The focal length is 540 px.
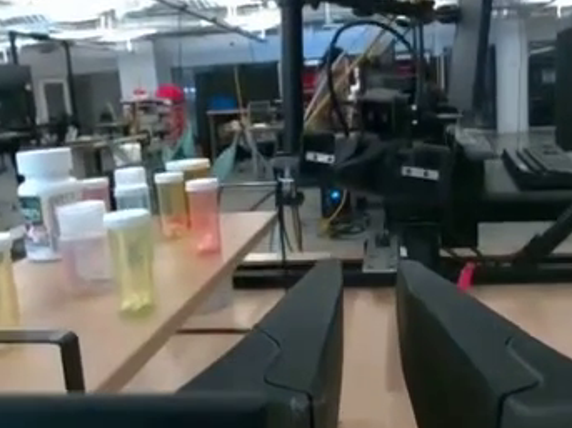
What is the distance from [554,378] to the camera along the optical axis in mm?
59

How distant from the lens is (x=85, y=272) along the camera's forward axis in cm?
40.2

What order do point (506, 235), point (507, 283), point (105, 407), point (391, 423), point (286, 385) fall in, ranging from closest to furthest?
point (105, 407)
point (286, 385)
point (391, 423)
point (507, 283)
point (506, 235)

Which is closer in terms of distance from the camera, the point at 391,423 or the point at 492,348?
the point at 492,348

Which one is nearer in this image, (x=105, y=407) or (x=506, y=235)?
(x=105, y=407)

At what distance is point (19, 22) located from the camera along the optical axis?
385.0 centimetres

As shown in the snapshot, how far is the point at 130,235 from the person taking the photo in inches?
13.99

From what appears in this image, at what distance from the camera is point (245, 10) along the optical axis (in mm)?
3777

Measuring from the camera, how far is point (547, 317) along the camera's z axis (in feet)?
1.604

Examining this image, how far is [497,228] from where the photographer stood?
70.8 cm

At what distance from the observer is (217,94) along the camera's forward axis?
3.705m

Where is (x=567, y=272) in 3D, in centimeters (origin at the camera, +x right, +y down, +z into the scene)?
(30.4, 6.3, 56.6)

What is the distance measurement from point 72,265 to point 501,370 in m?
0.382

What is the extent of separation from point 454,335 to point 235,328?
468 mm

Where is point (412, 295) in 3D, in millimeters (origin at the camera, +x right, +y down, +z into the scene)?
(21, 13, 88)

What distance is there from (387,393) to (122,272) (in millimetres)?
212

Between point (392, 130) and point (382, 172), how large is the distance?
0.149ft

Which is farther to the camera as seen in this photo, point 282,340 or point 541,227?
point 541,227

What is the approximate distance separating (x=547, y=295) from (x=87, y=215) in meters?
0.433

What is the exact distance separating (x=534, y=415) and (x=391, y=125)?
53.1 centimetres

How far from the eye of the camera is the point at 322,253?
0.683 m

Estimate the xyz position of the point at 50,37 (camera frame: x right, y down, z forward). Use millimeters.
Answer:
(-1625, -1228, 3783)

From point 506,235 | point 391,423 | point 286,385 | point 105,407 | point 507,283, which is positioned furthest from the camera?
point 506,235
